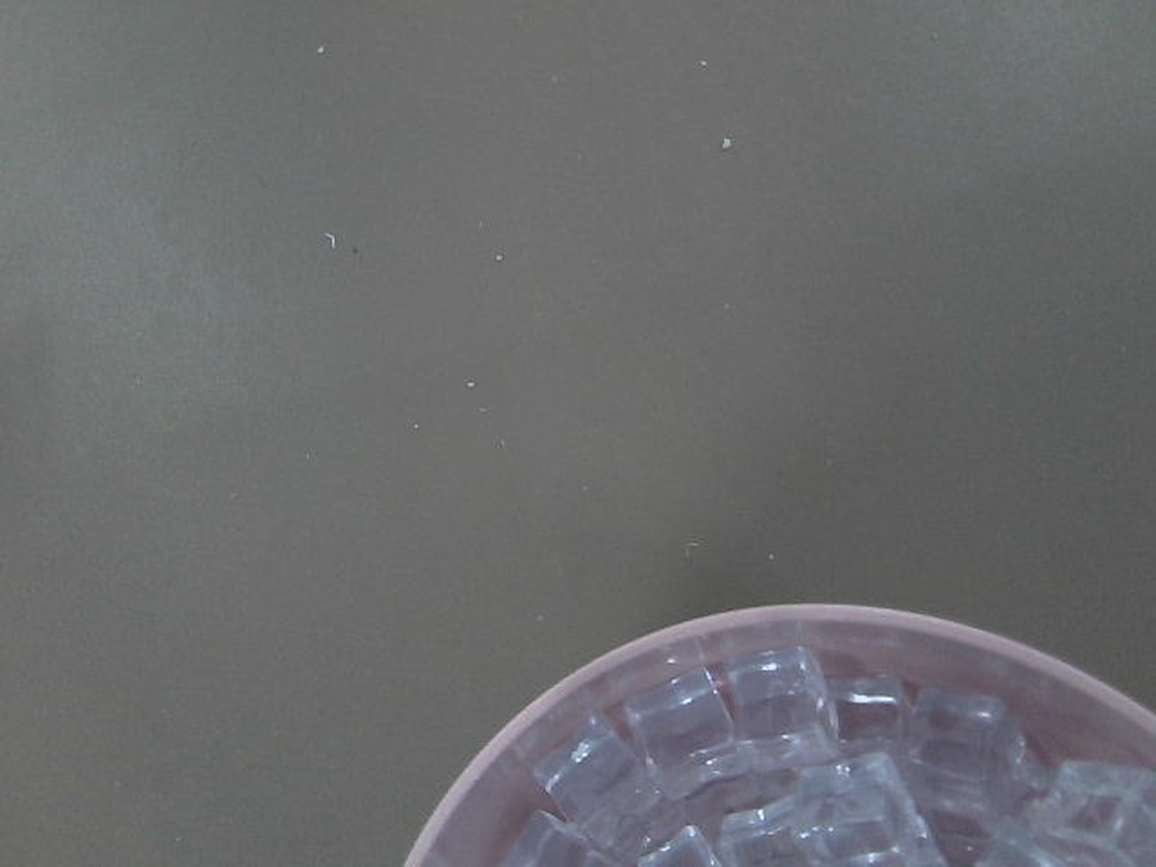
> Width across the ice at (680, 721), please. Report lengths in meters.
I'd put it at 0.024 meters.
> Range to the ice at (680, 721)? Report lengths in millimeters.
212 millimeters, roughly.
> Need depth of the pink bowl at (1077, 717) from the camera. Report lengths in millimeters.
The pink bowl at (1077, 717) sits about 181 millimeters away.
